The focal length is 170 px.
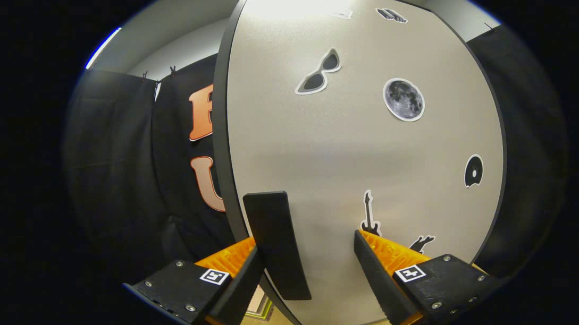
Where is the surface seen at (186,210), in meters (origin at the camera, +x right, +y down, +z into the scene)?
(-0.529, 0.272, 0.745)

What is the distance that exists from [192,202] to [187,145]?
1.010 feet

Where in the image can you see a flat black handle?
[276, 246]

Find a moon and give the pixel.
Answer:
[403, 100]

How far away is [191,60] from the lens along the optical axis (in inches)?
31.69

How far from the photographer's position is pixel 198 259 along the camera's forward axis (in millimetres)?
714

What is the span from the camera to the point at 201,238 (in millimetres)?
734

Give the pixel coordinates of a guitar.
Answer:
(369,214)

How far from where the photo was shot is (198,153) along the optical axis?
0.72m

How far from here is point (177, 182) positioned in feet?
2.46

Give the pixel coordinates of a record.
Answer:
(473, 171)

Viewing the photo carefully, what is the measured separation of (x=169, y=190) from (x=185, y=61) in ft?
3.07

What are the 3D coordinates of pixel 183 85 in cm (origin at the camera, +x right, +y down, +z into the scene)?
(-61.0, -48.2, 75.1)

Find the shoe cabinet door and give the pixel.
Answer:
[359, 150]

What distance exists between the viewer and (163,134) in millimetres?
768

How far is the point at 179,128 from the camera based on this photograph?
2.443 ft

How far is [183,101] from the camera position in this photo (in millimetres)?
742
